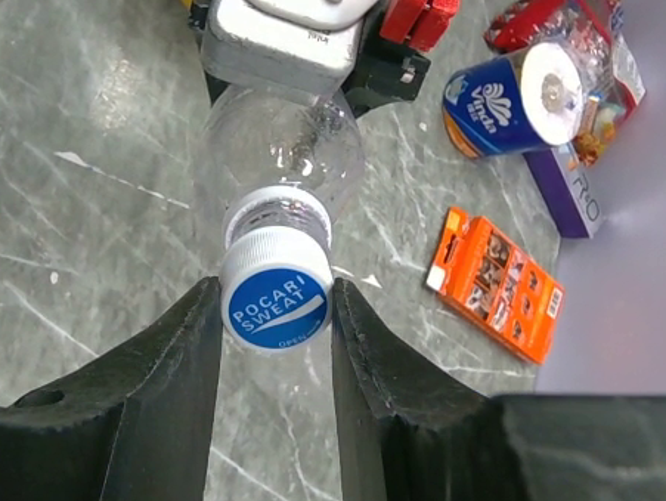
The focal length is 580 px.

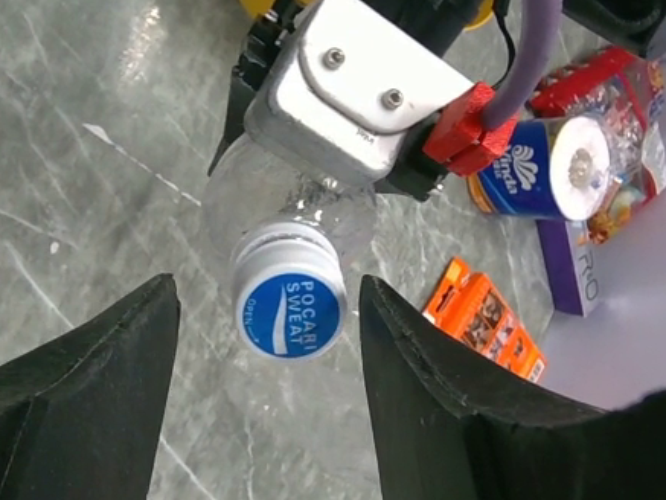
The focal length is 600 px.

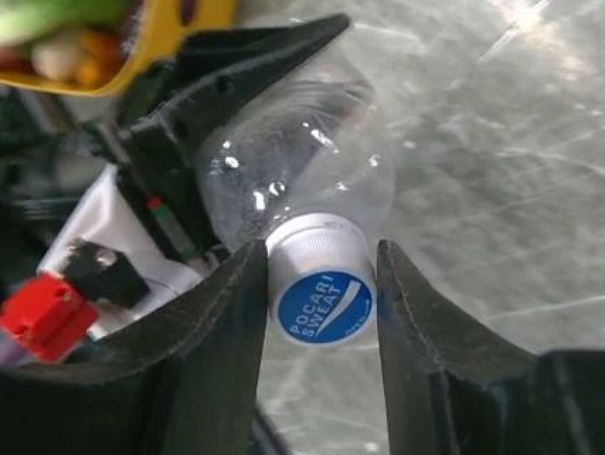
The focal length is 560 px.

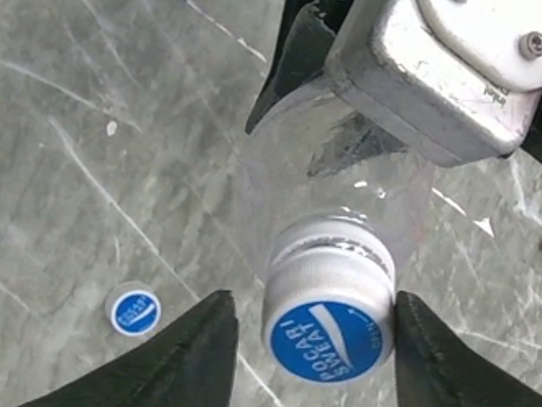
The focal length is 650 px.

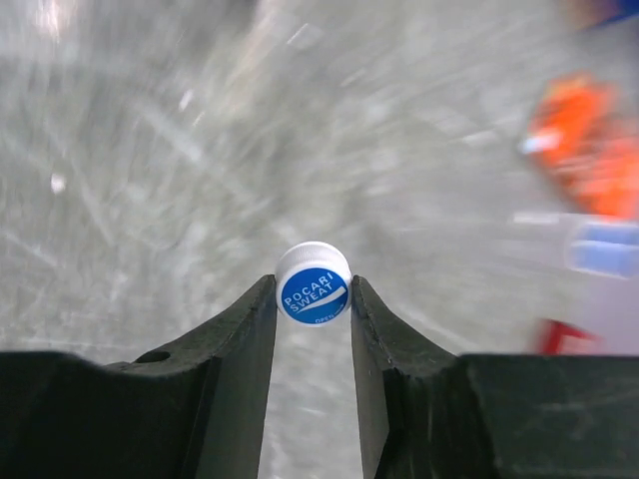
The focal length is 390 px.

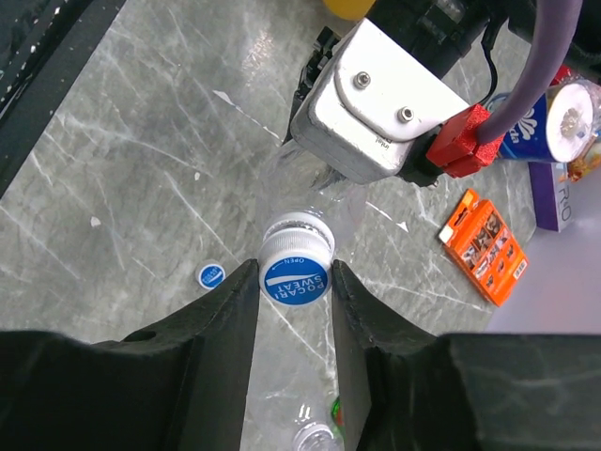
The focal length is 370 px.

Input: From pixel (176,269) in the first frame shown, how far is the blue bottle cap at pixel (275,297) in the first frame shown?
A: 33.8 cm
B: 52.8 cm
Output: A
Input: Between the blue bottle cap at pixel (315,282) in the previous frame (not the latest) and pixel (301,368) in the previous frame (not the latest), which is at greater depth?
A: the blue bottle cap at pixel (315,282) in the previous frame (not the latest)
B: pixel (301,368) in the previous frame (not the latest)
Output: B
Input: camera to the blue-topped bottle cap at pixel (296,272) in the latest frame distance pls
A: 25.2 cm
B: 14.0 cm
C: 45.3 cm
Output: B
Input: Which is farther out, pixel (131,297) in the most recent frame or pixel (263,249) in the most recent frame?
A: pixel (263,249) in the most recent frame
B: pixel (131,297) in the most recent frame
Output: B
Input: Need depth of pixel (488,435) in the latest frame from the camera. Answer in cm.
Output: 2.9 cm
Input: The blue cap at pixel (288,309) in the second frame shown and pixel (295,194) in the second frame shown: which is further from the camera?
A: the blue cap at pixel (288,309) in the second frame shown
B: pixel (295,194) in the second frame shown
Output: B
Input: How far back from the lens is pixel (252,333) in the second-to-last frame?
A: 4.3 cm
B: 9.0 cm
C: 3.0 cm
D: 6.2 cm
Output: B
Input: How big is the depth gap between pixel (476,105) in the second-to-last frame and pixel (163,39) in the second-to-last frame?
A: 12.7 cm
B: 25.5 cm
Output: A
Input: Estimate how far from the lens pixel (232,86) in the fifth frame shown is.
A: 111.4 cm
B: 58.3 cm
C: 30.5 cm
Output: C
